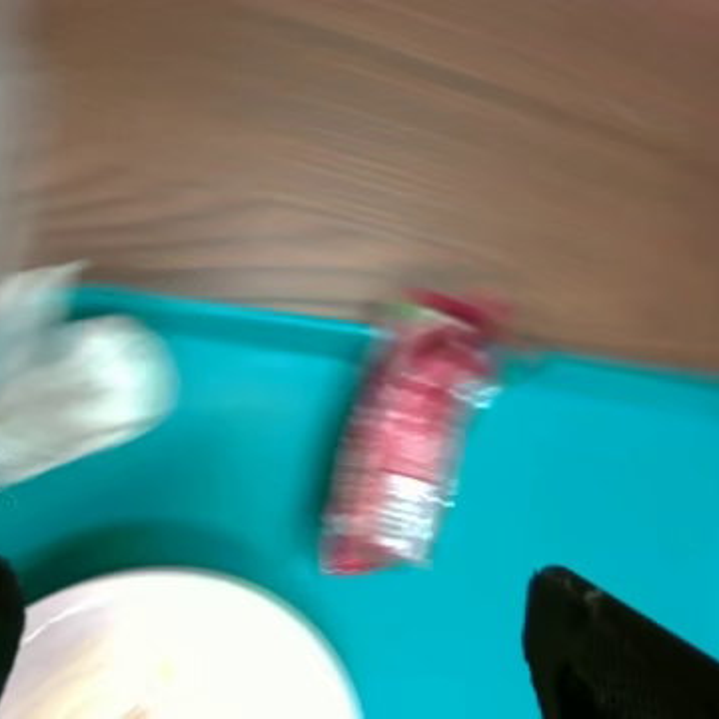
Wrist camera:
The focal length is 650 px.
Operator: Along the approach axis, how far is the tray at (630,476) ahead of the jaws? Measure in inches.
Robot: around 8.2 inches
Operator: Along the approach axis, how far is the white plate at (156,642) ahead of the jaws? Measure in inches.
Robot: around 5.0 inches
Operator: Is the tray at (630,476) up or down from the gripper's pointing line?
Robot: down
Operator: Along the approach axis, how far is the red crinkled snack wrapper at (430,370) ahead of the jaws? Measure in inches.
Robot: around 7.5 inches
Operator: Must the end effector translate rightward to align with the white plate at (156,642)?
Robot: nope
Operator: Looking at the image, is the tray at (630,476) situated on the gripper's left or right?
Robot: right
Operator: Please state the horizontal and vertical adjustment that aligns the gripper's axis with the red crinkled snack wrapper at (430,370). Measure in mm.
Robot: right: 70 millimeters / down: 60 millimeters
